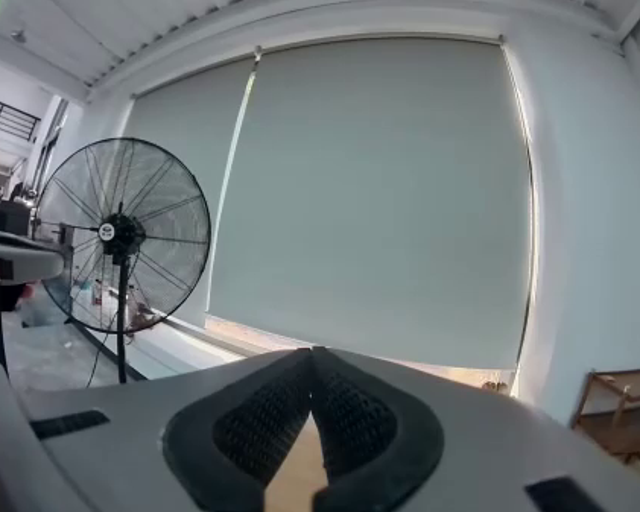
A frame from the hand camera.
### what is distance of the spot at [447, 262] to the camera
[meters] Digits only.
0.995

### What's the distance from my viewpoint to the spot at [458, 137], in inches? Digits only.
39.0

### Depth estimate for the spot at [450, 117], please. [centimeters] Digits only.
99.9

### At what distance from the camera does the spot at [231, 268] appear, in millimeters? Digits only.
1286

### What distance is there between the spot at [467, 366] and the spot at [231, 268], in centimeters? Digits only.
133.7

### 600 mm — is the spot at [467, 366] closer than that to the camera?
no

